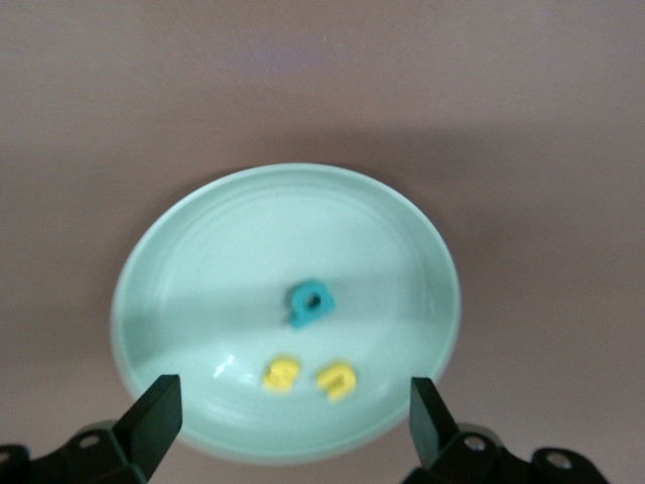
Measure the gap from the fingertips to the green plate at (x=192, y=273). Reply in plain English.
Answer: Distance from the fingertips to the green plate at (x=192, y=273): 4.0 inches.
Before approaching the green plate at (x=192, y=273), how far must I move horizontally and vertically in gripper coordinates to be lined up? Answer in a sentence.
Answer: It's 2.6 inches to the left and 1.4 inches up.
